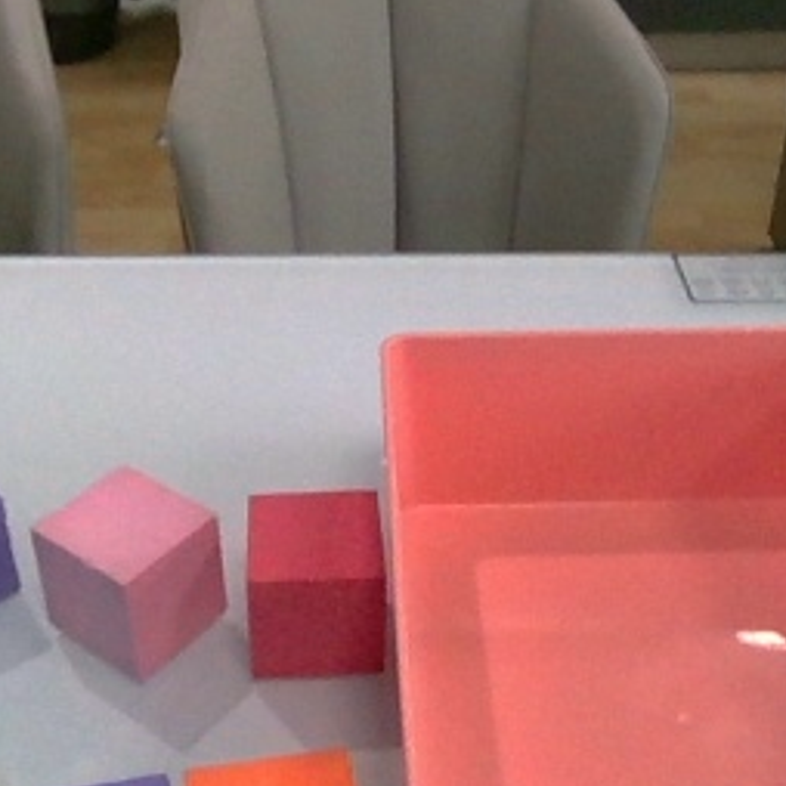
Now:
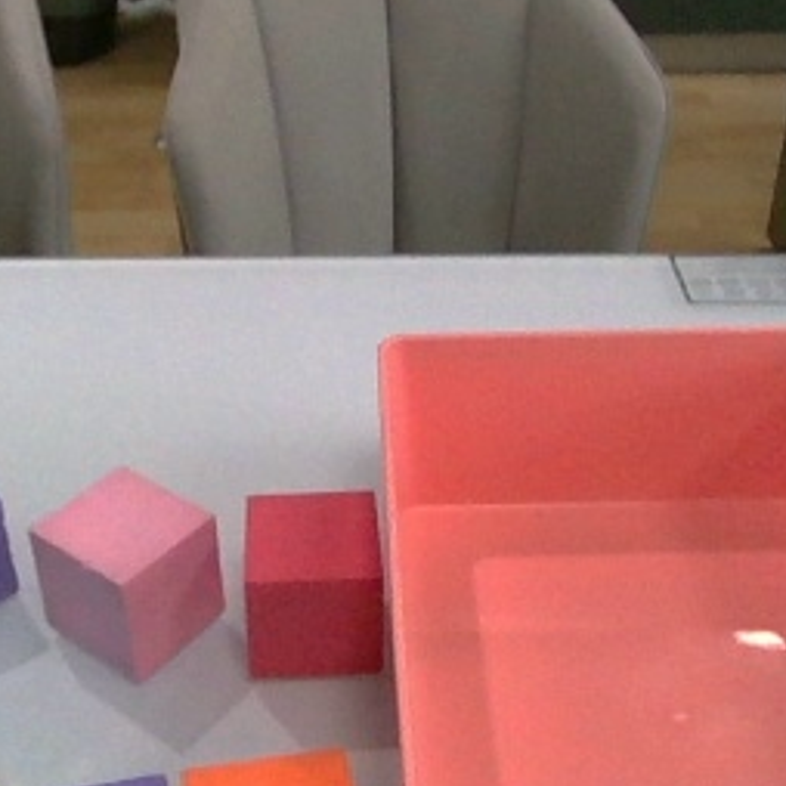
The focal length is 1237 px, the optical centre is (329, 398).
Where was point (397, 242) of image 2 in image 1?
[399, 241]
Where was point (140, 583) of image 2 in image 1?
[142, 582]
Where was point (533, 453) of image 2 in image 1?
[536, 452]
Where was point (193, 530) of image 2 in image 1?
[195, 529]
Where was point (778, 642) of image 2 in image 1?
[780, 641]
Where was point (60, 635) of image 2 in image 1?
[62, 634]
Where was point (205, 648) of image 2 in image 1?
[207, 647]
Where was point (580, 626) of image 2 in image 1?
[582, 626]
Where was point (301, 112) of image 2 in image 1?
[303, 110]
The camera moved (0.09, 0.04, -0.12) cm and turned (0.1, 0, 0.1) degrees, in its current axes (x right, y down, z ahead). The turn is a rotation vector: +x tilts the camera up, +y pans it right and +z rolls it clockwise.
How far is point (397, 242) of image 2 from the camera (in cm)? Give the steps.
In image 1: (399, 241)
Lens distortion: small
Without the rotation = (399, 241) rotated by (-0.1, 0, -0.1) degrees = (399, 243)
Shift in x = 399 - 397 = 2 px, too small to triangulate
Depth ≈ 121.1 cm
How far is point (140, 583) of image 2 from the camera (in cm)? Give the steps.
In image 1: (142, 582)
Lens distortion: small
Without the rotation = (142, 582) rotated by (-0.1, 0, -0.1) degrees = (142, 585)
Shift in x = 142 - 140 = 2 px, too small to triangulate
Depth ≈ 54.1 cm
